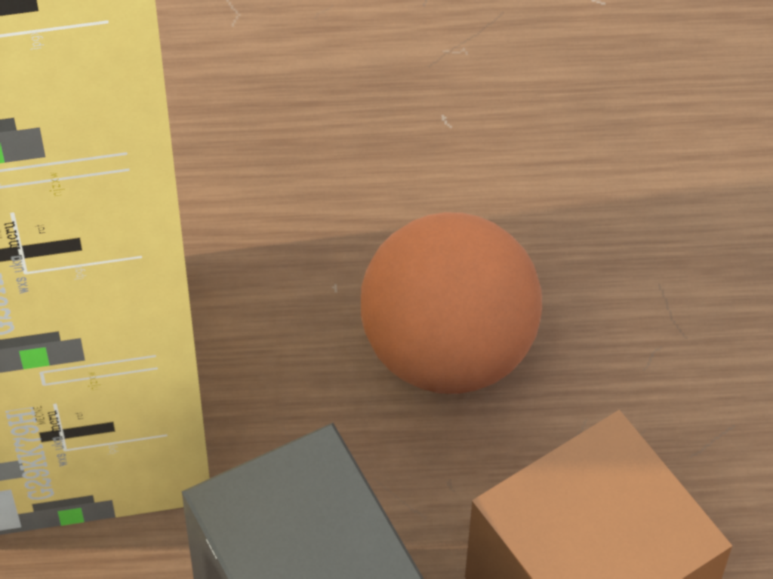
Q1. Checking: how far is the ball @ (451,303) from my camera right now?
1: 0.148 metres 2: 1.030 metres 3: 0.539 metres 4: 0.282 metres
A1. 3

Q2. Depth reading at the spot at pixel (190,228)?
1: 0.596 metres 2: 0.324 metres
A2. 1

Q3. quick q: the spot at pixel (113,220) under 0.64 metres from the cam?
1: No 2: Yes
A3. 2

